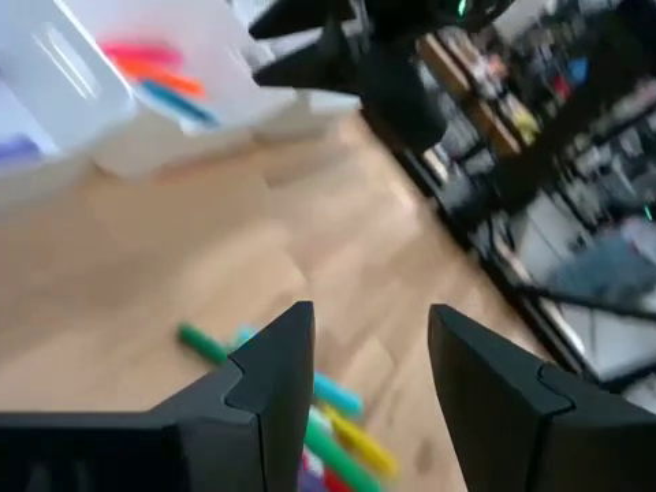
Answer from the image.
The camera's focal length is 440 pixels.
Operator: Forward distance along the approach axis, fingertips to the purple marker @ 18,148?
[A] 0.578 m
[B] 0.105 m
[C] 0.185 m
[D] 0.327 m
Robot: C
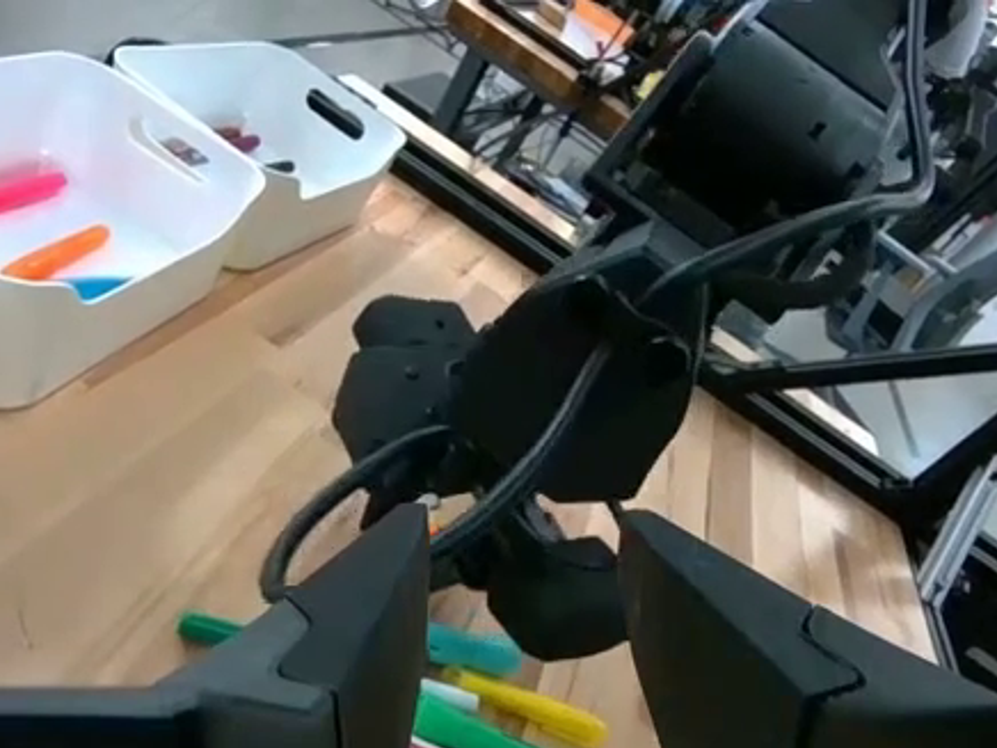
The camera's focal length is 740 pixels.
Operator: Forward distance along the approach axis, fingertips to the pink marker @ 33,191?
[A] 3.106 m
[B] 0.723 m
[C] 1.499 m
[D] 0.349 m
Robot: D
